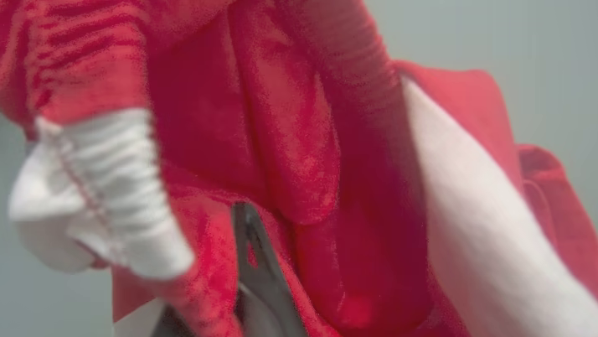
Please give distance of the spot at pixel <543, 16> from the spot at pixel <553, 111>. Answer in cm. I get 13.4 cm.
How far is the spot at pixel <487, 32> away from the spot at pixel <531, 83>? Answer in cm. Around 9.5 cm.
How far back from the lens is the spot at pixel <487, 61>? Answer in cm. It's 66.4 cm away.
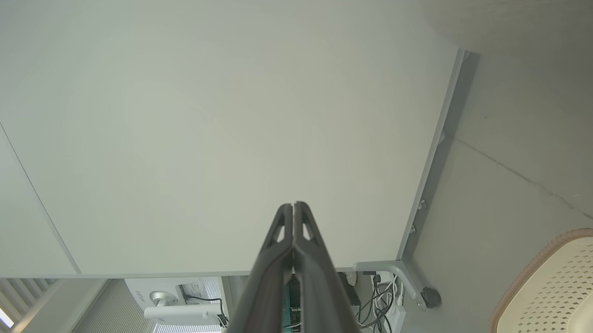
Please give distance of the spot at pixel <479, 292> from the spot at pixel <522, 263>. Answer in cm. I get 16.2 cm.
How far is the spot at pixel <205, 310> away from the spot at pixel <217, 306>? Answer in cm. Around 6.2 cm.
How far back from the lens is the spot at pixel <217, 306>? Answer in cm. It's 113.1 cm away.
